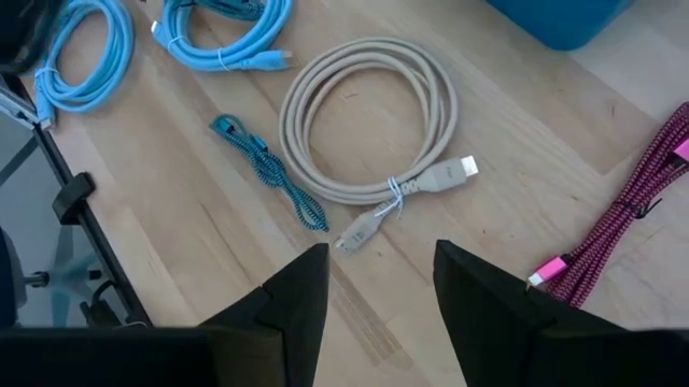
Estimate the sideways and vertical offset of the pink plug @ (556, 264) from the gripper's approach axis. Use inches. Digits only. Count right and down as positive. +5.1, +2.7
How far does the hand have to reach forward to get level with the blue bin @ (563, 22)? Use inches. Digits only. 5.8
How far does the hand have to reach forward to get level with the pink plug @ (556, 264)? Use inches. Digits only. 4.1
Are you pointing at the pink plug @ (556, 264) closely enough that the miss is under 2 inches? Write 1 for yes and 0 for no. 0
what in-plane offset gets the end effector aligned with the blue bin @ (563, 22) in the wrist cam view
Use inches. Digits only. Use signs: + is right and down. +5.0, -3.2
